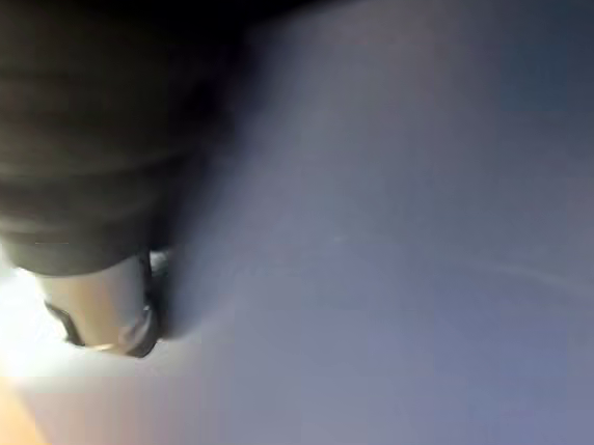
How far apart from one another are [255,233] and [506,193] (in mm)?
45

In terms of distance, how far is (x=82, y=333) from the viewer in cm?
7.0

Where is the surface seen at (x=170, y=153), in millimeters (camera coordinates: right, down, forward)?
(-26, -14, 66)

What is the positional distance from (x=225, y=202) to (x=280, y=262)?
0.018 metres

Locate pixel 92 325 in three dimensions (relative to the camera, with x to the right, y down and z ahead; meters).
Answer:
(-0.045, 0.023, 0.068)

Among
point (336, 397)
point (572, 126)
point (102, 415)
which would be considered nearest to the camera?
point (572, 126)

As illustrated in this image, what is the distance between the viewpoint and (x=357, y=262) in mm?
59

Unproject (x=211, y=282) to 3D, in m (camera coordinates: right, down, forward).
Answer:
(-0.020, 0.014, 0.074)

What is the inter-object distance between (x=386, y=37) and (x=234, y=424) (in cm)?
9.0

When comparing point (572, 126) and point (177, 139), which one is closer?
point (572, 126)

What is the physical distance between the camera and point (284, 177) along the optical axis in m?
0.062

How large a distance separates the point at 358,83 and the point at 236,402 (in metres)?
0.076

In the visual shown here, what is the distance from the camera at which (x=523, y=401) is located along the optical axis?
0.048 m

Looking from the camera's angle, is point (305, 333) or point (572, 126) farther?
point (305, 333)

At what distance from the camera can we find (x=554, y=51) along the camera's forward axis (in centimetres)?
4.2

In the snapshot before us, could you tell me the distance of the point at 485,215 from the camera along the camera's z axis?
4.8 cm

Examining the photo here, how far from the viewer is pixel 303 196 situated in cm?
6.1

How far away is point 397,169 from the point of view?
5.3cm

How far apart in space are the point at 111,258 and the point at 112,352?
0.032m

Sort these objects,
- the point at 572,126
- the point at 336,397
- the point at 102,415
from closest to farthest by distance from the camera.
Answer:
the point at 572,126 < the point at 336,397 < the point at 102,415

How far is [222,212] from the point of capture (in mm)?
69

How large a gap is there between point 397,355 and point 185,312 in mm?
52

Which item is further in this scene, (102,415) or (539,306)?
(102,415)
